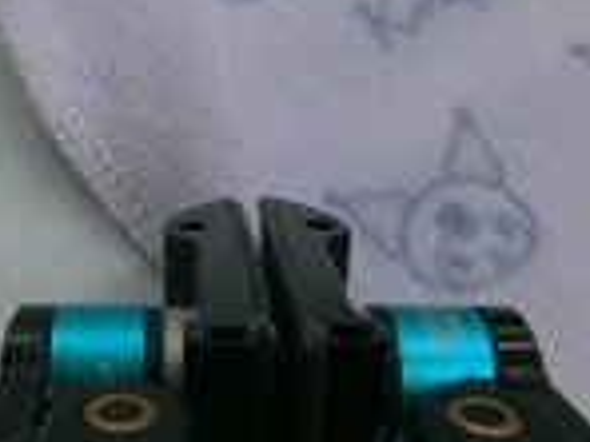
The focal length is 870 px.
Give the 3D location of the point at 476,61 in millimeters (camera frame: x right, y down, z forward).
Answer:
(29, -26, 148)

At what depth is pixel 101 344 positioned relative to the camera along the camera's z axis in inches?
3.08

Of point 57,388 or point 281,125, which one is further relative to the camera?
point 281,125

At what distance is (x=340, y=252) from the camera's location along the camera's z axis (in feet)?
0.309

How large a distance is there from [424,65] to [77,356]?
0.086 metres

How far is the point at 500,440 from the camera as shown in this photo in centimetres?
7.1

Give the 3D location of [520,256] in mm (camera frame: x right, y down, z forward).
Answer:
(29, 5, 121)

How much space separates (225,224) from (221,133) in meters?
0.025

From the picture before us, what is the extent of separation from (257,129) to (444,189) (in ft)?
0.091

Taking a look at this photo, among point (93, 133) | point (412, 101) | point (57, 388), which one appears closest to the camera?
point (57, 388)

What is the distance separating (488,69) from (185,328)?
0.088m

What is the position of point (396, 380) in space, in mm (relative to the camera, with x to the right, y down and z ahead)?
(9, 14, 80)

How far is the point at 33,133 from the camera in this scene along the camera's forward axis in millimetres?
113

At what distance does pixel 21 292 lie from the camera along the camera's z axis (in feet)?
0.355

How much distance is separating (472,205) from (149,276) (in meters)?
0.047

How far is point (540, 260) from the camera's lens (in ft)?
0.401

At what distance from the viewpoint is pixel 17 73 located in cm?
11.4

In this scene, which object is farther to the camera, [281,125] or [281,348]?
[281,125]

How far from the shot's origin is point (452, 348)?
8.2 centimetres

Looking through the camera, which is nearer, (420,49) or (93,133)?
(93,133)

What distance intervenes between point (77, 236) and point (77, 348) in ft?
0.128

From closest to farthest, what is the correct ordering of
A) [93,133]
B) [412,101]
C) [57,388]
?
[57,388] < [93,133] < [412,101]

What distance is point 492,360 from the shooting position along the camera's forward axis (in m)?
0.082
